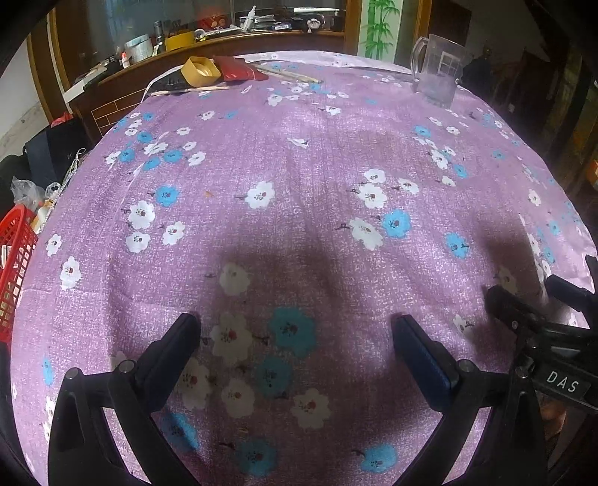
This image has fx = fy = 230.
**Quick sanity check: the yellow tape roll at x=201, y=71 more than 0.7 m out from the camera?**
No.

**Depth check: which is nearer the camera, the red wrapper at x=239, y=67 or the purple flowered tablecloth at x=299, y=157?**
The purple flowered tablecloth.

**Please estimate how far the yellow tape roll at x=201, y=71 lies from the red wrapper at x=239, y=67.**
0.08 m.

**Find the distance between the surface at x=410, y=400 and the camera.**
0.09 m.

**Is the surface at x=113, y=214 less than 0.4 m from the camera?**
Yes.

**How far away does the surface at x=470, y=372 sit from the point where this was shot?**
0.06 m.

